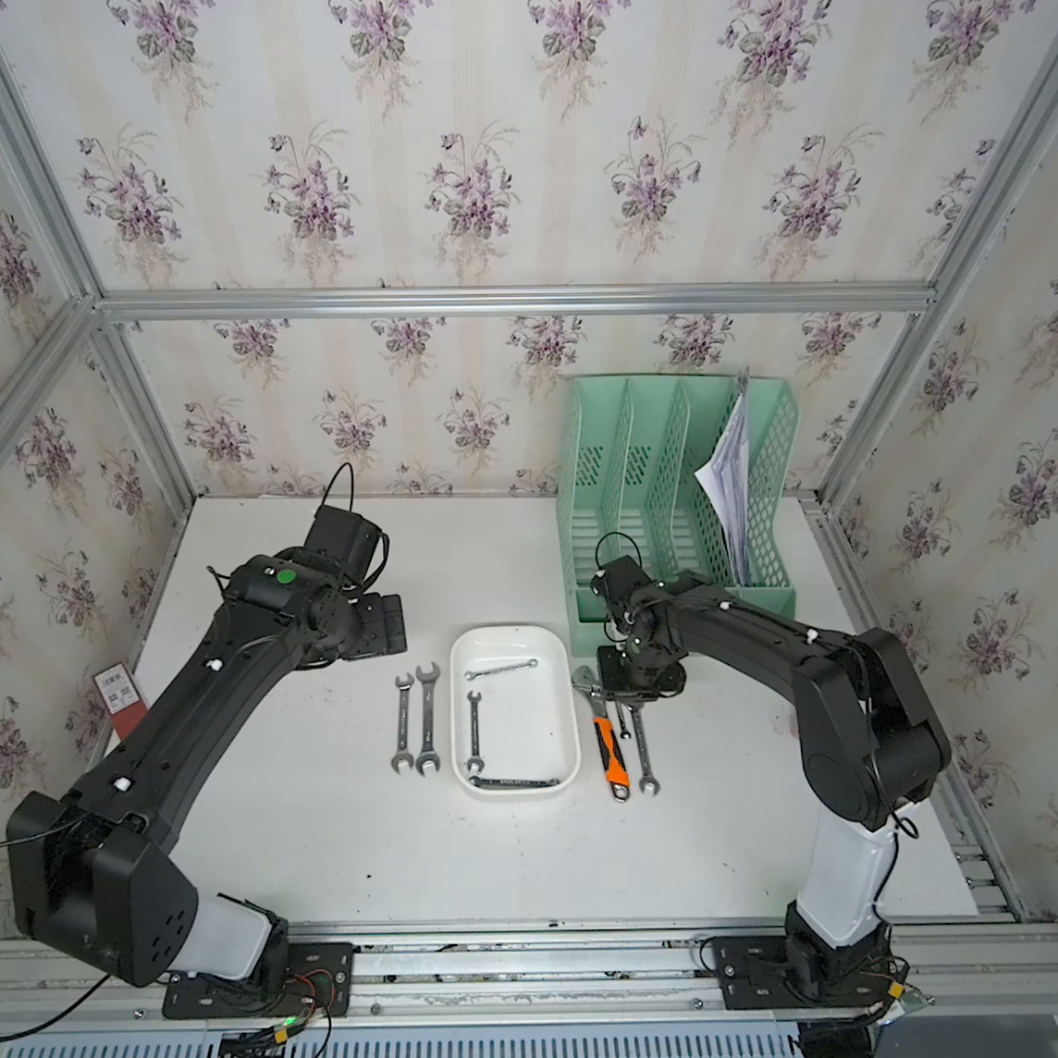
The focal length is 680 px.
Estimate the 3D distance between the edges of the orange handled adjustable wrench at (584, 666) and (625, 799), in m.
0.191
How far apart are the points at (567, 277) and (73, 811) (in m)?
0.881
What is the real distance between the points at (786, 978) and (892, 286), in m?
0.931
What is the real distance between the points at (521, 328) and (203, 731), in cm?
78.5
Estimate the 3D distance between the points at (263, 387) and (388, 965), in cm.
85.1
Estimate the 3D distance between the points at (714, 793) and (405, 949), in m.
0.432
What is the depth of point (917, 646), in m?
1.054
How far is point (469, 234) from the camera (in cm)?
93.1
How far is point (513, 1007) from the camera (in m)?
0.737
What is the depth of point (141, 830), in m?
0.412
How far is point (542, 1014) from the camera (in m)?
0.736
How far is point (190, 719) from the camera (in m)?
0.462
